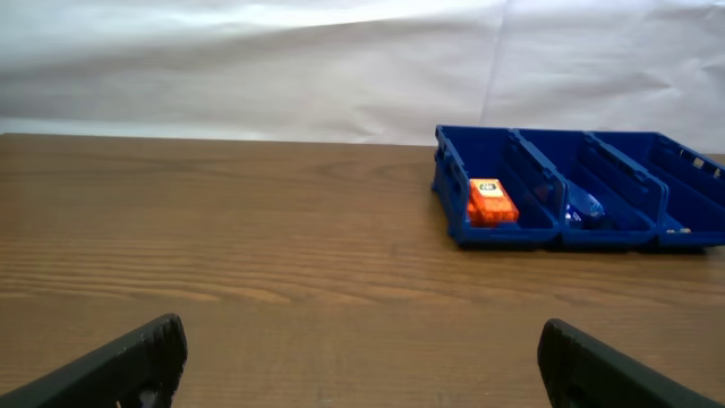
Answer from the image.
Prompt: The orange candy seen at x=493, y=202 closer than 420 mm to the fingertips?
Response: Yep

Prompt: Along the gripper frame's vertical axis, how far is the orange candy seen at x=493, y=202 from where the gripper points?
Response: Down 3.7 in

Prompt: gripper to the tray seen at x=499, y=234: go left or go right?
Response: Right

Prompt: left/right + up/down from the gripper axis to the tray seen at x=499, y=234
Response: Right 5.0 in / down 4.5 in

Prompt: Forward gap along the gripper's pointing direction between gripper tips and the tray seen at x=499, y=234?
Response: Approx. 9.8 in

